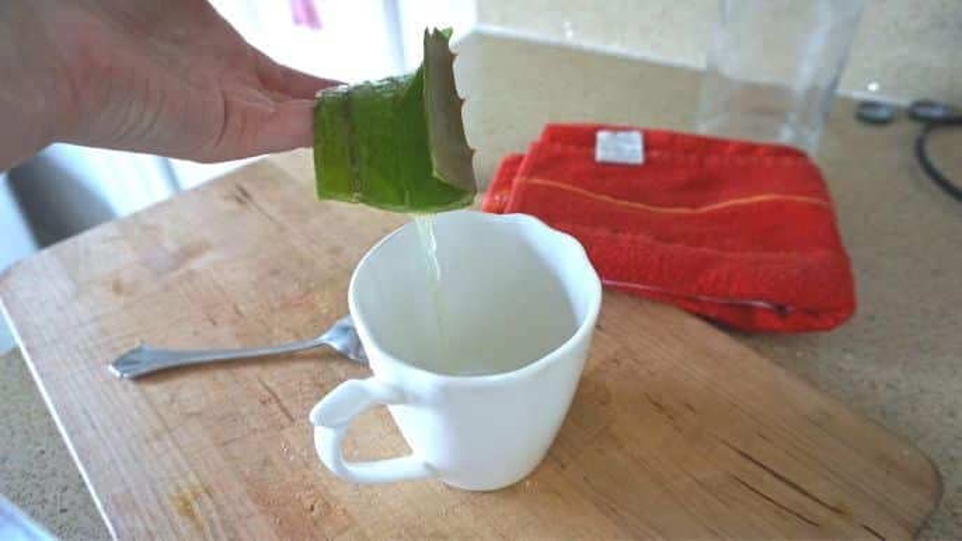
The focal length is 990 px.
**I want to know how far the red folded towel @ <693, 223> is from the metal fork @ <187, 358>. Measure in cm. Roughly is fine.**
26 centimeters

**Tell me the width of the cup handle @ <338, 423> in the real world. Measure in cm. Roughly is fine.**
4 centimeters

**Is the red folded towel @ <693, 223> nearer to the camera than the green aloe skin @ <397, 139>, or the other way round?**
the green aloe skin

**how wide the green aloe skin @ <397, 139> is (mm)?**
65 millimeters

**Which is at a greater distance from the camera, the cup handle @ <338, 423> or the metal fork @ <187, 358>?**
the metal fork

